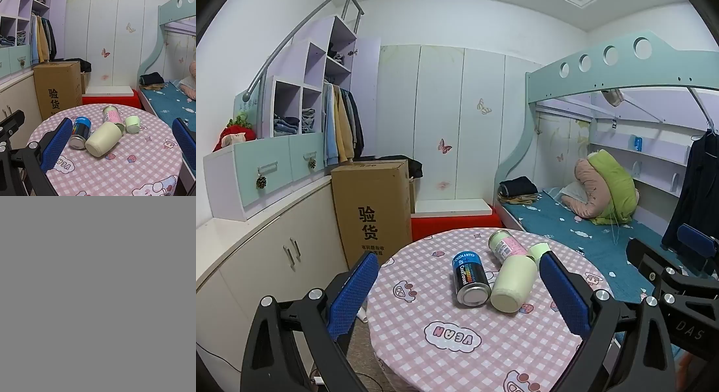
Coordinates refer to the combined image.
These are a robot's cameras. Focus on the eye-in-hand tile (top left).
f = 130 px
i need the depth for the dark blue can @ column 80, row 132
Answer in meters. about 0.405 meters
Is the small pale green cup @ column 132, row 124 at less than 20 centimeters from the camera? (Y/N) N
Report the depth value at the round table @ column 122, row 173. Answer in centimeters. about 31.2 centimeters
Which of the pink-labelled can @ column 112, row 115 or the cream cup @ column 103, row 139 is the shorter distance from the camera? the cream cup
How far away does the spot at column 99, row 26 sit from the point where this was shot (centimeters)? about 162.7 centimeters
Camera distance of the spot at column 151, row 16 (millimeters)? about 1479 millimeters
